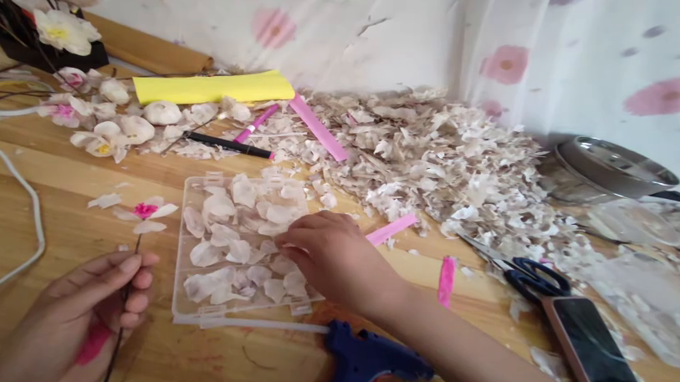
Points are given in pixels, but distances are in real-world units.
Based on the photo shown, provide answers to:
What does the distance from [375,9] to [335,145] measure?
26.5 cm

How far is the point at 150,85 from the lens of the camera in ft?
1.023

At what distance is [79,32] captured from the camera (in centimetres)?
20.8

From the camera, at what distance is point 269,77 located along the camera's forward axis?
16.77 inches

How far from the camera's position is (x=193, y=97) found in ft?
1.140

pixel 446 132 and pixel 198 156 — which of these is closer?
pixel 198 156

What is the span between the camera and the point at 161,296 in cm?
22.9

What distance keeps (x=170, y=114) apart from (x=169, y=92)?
0.070m

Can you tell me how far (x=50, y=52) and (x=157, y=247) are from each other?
1.245ft

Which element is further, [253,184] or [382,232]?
[382,232]

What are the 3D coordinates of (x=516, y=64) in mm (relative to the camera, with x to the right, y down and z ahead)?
(241, -239, 412)

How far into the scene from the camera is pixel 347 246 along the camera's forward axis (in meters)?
0.242

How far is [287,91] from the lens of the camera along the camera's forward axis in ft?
1.433

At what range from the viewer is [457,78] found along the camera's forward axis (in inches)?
18.62

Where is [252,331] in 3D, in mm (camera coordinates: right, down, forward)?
(-83, 172, 253)

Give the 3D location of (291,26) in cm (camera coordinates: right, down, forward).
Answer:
(-7.4, -34.6, 37.2)

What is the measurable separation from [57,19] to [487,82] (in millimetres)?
590

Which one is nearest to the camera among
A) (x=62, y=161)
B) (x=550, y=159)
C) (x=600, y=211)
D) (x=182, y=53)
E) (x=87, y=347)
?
(x=87, y=347)

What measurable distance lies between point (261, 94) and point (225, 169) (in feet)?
0.666

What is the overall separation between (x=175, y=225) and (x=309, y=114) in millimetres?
316

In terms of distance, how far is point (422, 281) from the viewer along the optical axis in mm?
379

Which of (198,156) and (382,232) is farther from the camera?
(382,232)

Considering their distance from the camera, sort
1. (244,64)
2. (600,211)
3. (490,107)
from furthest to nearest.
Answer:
1. (600,211)
2. (490,107)
3. (244,64)
